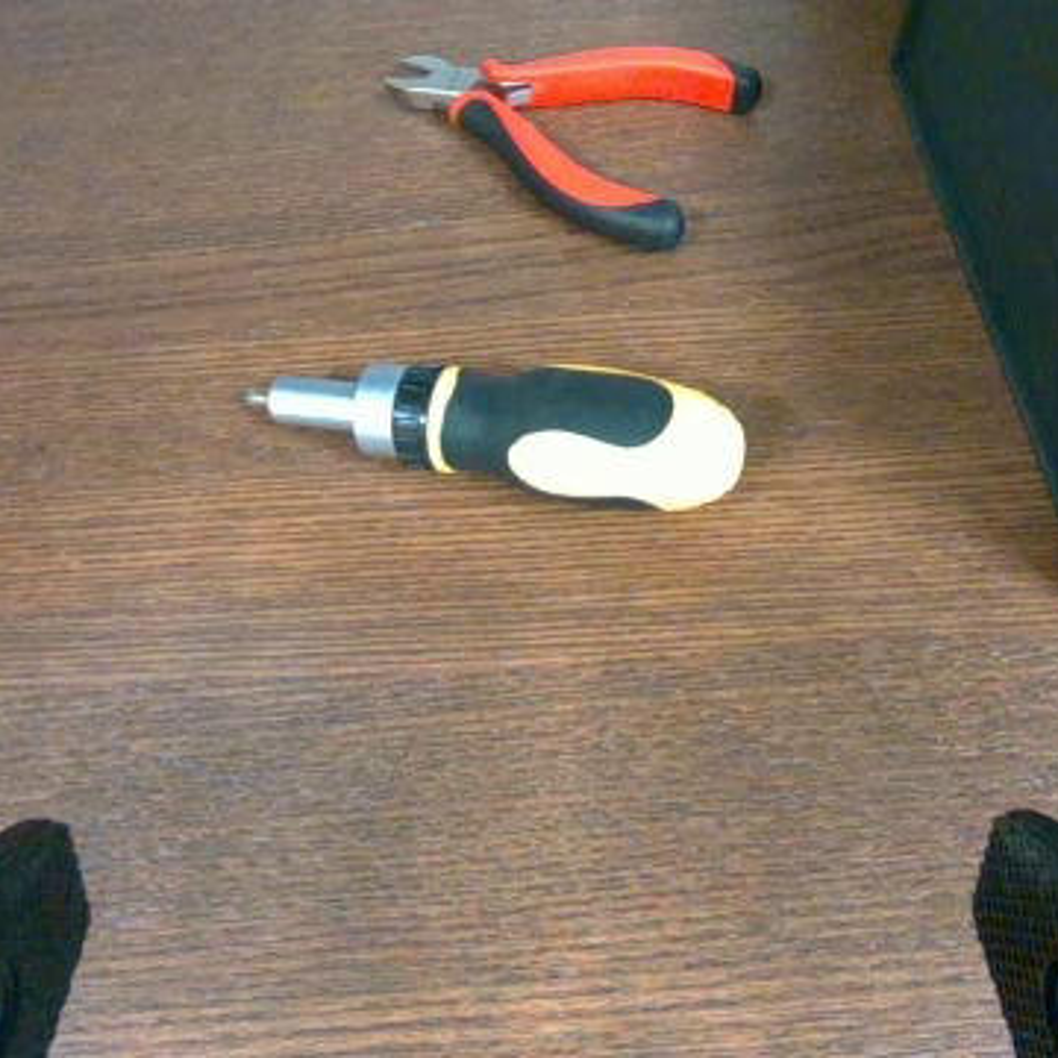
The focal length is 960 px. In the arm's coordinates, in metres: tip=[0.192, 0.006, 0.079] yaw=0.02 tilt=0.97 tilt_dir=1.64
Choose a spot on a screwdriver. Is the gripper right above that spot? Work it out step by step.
Screwdriver: at (518, 433)
Where the gripper would land: (566, 960)
Error right in the picture ≈ -0.008 m
Error up in the picture ≈ 0.099 m
Picture right, in the arm's axes = (cos(yaw), sin(yaw)) = (cos(0.02), sin(0.02)) = (1.000, 0.020)
Picture up, in the arm's axes = (-sin(yaw), cos(yaw)) = (-0.020, 1.000)
Move = error right × picture right + error up × picture up = -0.008 × (1.000, 0.020) + 0.099 × (-0.020, 1.000) = (-0.010, 0.099) m
Goal = tip + move = (0.192, 0.006) + (-0.010, 0.099) = (0.182, 0.105) m
Length of the move = √((-0.010)² + 0.099²) = 0.100 m
Lined up (within 0.02 m)? 0.100 ≥ 0.02, so no
